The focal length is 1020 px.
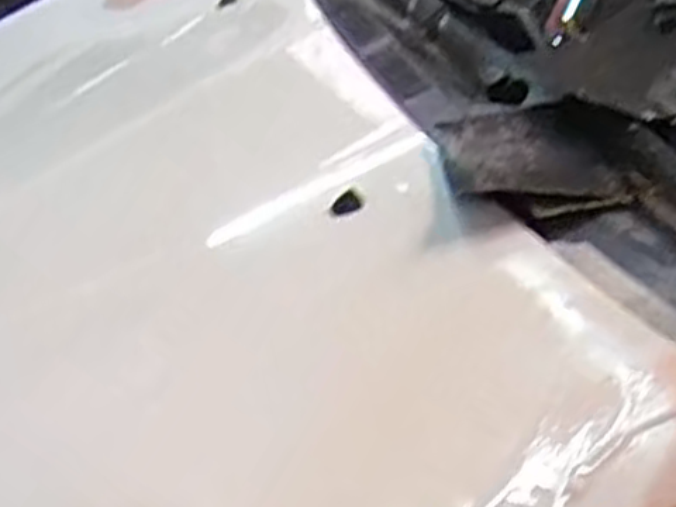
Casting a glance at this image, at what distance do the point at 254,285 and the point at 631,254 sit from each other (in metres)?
0.262

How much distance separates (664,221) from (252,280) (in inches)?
11.27

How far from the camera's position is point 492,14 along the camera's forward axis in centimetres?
91.9

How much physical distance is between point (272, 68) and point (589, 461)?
58.7 centimetres

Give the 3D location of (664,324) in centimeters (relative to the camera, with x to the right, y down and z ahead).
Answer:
(18.5, 4.0, 56.1)

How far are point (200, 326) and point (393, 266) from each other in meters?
0.141

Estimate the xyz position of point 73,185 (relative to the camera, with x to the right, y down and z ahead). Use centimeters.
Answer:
(-22.4, -5.7, 92.5)

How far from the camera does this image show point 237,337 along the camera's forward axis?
0.707m

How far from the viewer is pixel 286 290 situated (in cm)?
71.2

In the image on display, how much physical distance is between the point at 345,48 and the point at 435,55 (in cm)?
8.5

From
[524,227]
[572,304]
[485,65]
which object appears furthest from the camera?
[485,65]

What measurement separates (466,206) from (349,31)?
38.7cm

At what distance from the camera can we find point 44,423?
70.0 centimetres

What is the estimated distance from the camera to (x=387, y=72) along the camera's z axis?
92.2 cm

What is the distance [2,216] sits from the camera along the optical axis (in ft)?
2.988

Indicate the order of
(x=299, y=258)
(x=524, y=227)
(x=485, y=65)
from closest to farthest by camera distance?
(x=524, y=227)
(x=299, y=258)
(x=485, y=65)

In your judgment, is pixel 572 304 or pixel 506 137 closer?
pixel 572 304

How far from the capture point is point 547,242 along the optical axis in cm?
64.1

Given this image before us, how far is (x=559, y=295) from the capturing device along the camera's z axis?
1.944ft

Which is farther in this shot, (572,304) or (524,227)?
(524,227)

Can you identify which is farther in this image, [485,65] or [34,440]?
[485,65]

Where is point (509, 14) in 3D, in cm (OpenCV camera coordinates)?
(15.2, -21.1, 90.4)

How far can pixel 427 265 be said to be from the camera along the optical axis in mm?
668
